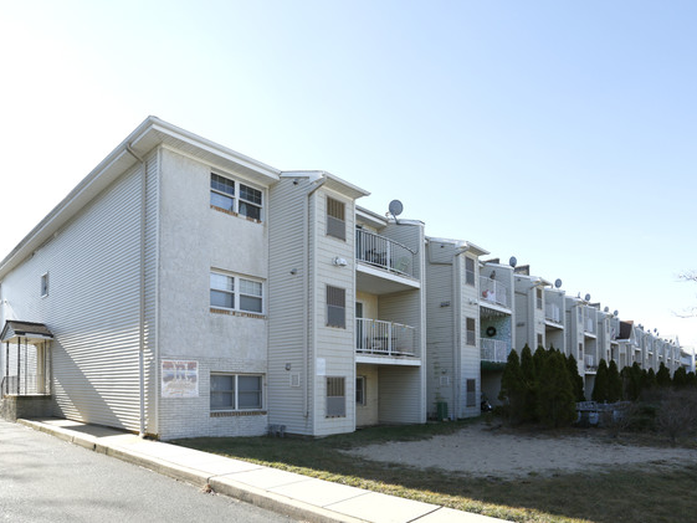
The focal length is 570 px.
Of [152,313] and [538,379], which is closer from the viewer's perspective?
[152,313]

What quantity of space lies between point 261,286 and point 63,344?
860cm

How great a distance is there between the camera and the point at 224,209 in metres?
16.6

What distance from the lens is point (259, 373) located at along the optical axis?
1687 centimetres

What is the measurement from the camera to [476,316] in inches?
1000

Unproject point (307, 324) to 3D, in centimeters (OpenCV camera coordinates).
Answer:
(-118, 183, 1633)

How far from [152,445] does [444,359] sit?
14.2m

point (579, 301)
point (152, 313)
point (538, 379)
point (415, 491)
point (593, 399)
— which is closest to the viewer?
point (415, 491)

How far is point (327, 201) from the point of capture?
17482 millimetres

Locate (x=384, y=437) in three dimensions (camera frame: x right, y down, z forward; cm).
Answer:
(104, 510, 1631)

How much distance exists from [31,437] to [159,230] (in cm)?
642

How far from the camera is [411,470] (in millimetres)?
10575

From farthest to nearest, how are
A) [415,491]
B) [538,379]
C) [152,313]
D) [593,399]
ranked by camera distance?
[593,399] → [538,379] → [152,313] → [415,491]

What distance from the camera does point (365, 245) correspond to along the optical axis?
2055cm

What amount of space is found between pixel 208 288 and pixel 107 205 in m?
5.12

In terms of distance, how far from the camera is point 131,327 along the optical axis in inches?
620

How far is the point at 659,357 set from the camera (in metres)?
69.7

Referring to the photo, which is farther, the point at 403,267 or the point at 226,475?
the point at 403,267

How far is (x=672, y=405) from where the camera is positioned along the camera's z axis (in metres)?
16.7

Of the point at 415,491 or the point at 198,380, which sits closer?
the point at 415,491

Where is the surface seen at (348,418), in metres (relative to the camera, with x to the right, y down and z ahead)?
(0.00, 4.75, 17.13)

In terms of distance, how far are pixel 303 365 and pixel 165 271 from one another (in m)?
4.63

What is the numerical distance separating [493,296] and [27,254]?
22022 mm
